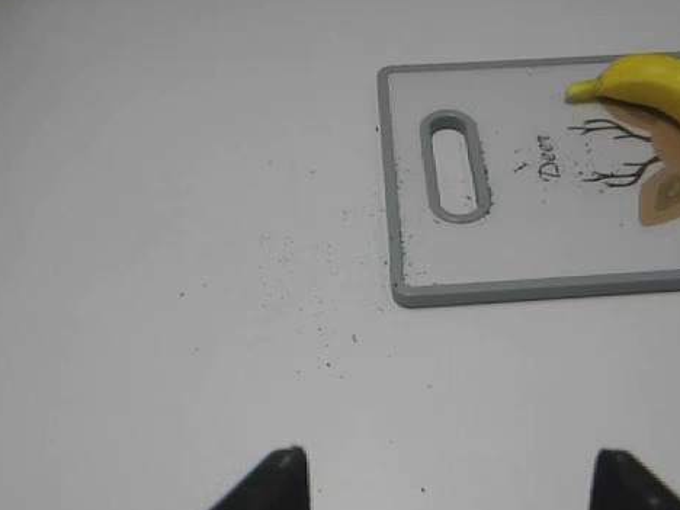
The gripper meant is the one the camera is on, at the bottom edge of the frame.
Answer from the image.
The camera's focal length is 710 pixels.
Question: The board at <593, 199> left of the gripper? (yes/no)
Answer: No

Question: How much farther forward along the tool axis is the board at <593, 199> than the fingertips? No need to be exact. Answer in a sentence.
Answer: Ignoring sideways offset, the board at <593, 199> is ahead of the fingertips along the gripper's pointing direction by 35 cm.

